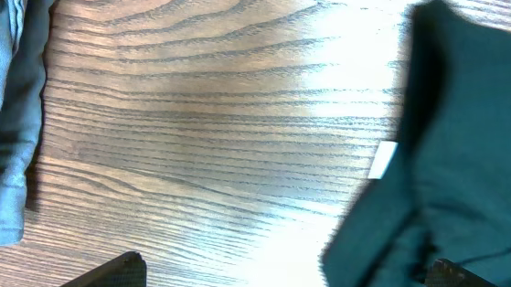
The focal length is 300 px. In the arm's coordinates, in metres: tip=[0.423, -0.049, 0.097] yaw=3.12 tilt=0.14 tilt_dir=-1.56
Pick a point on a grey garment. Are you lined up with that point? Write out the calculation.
Grey garment: at (11, 111)
Going straight down, the gripper lands at: (287, 167)
Gap right in the image ≈ -0.161 m
Gap up in the image ≈ 0.037 m
Image right, in the arm's axes = (cos(yaw), sin(yaw)) = (cos(3.12), sin(3.12)) = (-1.000, 0.022)
Image up, in the arm's axes = (-sin(yaw), cos(yaw)) = (-0.022, -1.000)
Move = gap right × image right + gap up × image up = -0.161 × (-1.000, 0.022) + 0.037 × (-0.022, -1.000) = (0.160, -0.041) m
Goal = tip + move = (0.423, -0.049) + (0.160, -0.041) = (0.583, -0.090) m
Length of the move = √(0.160² + (-0.041)²) = 0.165 m
Lined up (within 0.02 m)? 0.165 ≥ 0.02, so no
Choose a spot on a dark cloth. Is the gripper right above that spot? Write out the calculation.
Dark cloth: at (471, 203)
Going straight down, the gripper lands at: (287, 167)
Gap right in the image ≈ 0.125 m
Gap up in the image ≈ -0.022 m
Image right, in the arm's axes = (cos(yaw), sin(yaw)) = (cos(3.12), sin(3.12)) = (-1.000, 0.022)
Image up, in the arm's axes = (-sin(yaw), cos(yaw)) = (-0.022, -1.000)
Move = gap right × image right + gap up × image up = 0.125 × (-1.000, 0.022) + (-0.022) × (-0.022, -1.000) = (-0.125, 0.025) m
Goal = tip + move = (0.423, -0.049) + (-0.125, 0.025) = (0.298, -0.024) m
Length of the move = √((-0.125)² + 0.025²) = 0.127 m
Lined up (within 0.02 m)? 0.127 ≥ 0.02, so no
